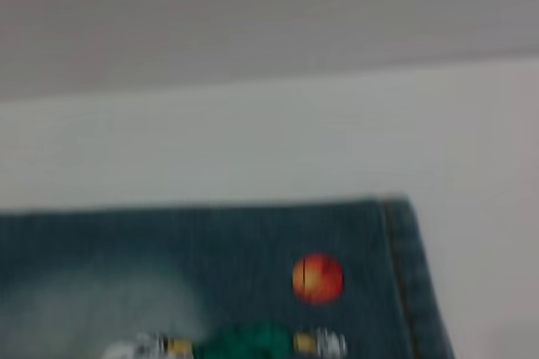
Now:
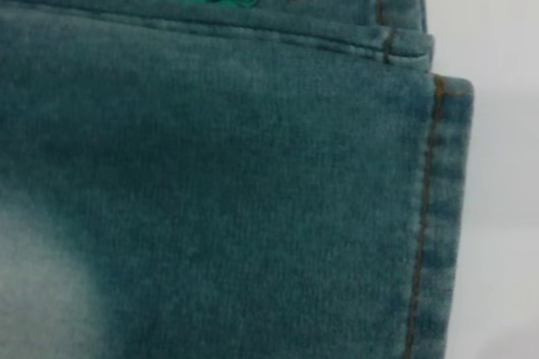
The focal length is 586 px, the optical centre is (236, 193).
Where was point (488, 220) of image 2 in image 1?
out of view
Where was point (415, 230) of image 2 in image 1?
out of view
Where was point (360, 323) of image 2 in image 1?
out of view
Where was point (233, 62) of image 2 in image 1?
out of view
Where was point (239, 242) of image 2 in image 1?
out of view
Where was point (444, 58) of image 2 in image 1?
out of view
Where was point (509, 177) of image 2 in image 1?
out of view
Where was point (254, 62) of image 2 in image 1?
out of view
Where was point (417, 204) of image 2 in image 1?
out of view
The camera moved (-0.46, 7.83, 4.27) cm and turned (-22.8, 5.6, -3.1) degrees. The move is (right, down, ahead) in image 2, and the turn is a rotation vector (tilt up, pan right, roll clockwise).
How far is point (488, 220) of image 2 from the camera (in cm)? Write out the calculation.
In image 1: out of view, so can't triangulate
Depth by eye ≈ 22.6 cm
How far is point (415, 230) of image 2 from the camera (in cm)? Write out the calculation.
In image 1: out of view, so can't triangulate
Depth by eye ≈ 22.3 cm
